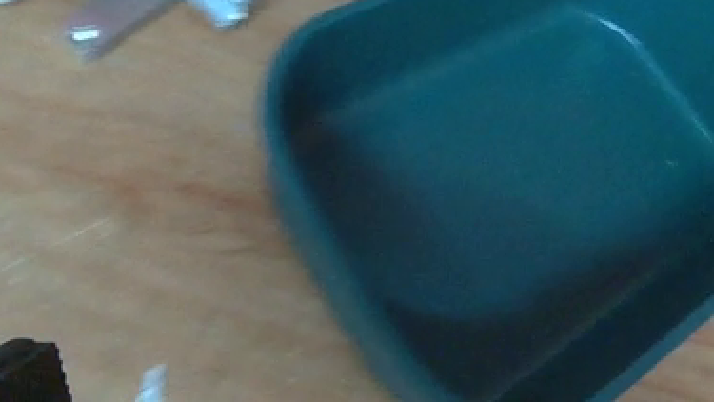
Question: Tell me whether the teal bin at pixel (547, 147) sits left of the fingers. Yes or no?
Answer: no

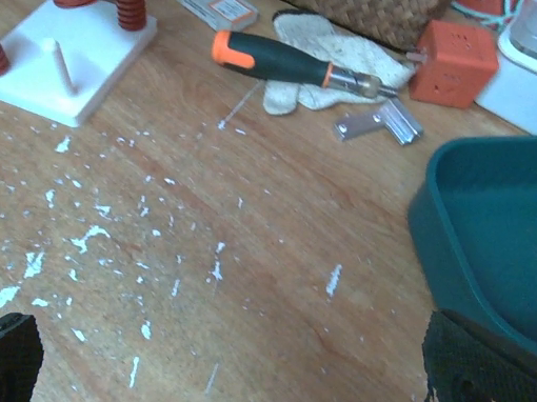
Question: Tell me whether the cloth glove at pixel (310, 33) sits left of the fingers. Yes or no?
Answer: no

